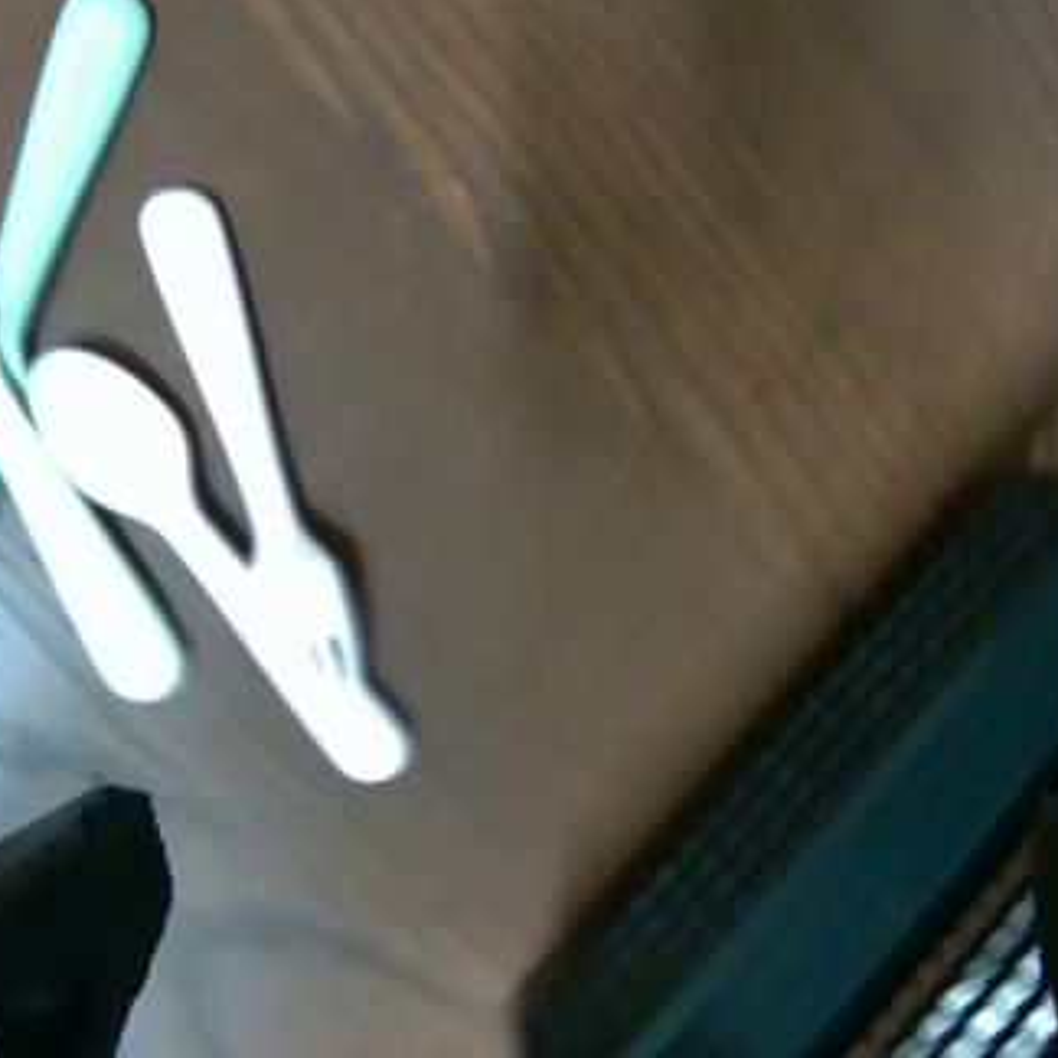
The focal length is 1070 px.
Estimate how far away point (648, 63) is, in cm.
34.6
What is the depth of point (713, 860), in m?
0.326
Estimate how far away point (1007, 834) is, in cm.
39.2
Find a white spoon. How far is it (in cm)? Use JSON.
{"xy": [102, 416], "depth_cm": 29.9}
